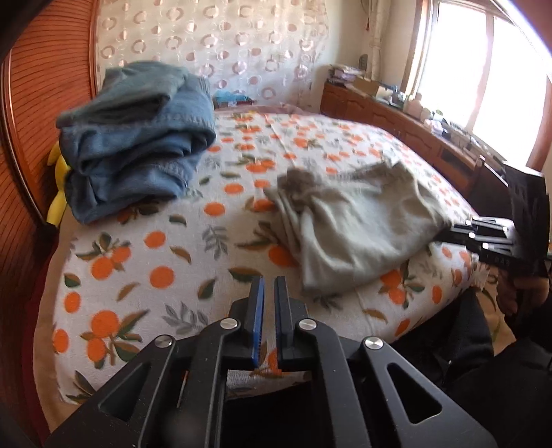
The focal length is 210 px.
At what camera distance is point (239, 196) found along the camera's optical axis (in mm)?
225

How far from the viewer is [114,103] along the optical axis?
0.132m

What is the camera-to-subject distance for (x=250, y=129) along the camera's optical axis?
0.367m

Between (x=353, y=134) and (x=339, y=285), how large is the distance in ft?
1.375

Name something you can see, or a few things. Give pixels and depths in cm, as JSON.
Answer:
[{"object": "pants", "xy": [359, 227], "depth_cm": 16.5}, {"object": "bed", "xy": [138, 276], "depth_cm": 14.5}]

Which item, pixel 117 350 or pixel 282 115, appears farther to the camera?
pixel 282 115

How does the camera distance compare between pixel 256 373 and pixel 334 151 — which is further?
pixel 334 151

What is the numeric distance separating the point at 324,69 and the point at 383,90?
741mm

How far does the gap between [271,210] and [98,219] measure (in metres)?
0.193

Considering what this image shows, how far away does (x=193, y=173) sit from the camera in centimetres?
22.6

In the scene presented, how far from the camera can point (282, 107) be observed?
134.4 centimetres

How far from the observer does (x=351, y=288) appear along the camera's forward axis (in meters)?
0.161

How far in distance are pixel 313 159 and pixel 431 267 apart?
226 millimetres

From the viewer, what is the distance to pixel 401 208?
0.188 meters

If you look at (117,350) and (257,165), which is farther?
(257,165)

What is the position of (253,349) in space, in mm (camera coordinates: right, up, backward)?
(-6, -41, -66)

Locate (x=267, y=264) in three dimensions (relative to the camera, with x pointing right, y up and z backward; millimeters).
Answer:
(-3, -26, -171)

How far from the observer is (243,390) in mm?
107
